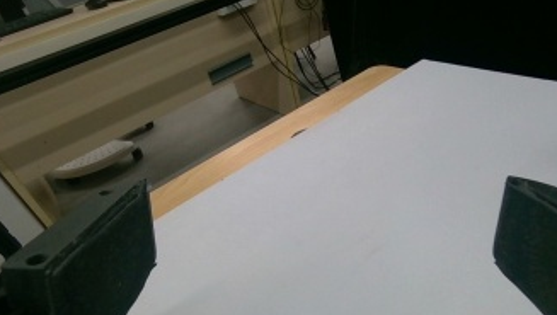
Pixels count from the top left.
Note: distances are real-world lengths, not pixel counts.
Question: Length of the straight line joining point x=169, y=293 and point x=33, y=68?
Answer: roughly 83.4 cm

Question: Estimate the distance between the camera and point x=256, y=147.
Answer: Depth: 55.0 cm.

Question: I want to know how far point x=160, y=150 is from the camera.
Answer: The camera is 194.7 cm from point x=160, y=150.

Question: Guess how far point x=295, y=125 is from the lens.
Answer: Somewhere near 57.6 cm.

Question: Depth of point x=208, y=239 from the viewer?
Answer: It's 38.2 cm away.

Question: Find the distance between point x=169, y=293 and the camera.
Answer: Approximately 33.5 cm.

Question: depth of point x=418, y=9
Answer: Close to 124.9 cm.

